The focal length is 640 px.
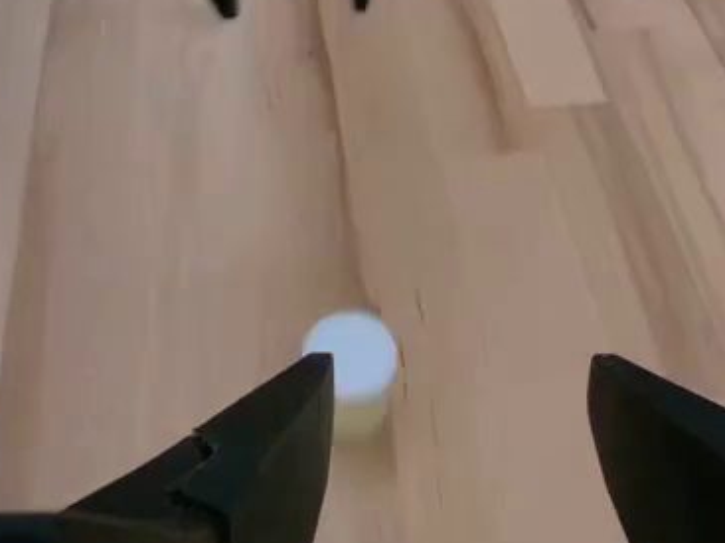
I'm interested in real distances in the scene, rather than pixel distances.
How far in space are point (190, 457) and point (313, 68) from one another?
0.915 ft

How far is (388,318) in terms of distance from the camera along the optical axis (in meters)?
0.26

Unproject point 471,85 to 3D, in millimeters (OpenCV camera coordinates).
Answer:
(55, -93, 315)

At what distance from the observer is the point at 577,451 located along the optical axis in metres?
0.23

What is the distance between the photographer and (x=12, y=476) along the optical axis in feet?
0.75

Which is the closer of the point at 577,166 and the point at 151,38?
the point at 577,166

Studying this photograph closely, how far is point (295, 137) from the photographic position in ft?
0.98

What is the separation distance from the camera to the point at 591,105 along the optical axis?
30.9cm

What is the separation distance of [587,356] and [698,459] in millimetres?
183

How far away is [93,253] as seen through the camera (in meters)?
0.27

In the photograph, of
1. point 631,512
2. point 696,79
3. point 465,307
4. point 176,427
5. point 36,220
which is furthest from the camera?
point 696,79

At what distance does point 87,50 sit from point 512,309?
0.24 meters

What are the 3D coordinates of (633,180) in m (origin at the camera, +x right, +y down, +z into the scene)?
(0.126, -0.042, 0.287)

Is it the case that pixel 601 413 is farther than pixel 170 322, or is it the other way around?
pixel 170 322

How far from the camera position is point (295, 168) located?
29.1 centimetres

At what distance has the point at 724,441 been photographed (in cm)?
7.0

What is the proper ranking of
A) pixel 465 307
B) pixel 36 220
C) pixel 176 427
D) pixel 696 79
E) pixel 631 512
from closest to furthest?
1. pixel 631 512
2. pixel 176 427
3. pixel 465 307
4. pixel 36 220
5. pixel 696 79

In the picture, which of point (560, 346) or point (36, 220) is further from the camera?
point (36, 220)

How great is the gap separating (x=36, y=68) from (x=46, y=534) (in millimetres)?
338

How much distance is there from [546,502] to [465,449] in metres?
0.03

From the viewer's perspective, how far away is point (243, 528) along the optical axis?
64mm

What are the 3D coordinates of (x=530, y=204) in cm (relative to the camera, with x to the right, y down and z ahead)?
(7.5, -3.0, 28.1)

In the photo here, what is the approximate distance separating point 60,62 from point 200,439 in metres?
0.30
